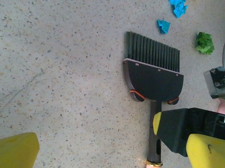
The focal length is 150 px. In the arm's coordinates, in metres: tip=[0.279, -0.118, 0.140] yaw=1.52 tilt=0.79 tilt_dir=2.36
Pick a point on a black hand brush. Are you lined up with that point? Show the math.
Black hand brush: at (154, 77)
Going straight down, the gripper lands at: (57, 119)
Error right in the image: about 0.166 m
Error up in the image: about 0.067 m
Image right, in the arm's axes = (cos(yaw), sin(yaw)) = (cos(1.52), sin(1.52)) = (0.051, 0.999)
Image up, in the arm's axes = (-sin(yaw), cos(yaw)) = (-0.999, 0.051)
Move = error right * image right + error up * image up = 0.166 * (0.051, 0.999) + 0.067 * (-0.999, 0.051) = (-0.058, 0.169) m
Target = tip + move = (0.279, -0.118) + (-0.058, 0.169) = (0.221, 0.051) m
Distance to move = sqrt((-0.058)^2 + 0.169^2) = 0.179 m
Lined up (within 0.02 m)? 0.179 >= 0.02, so no
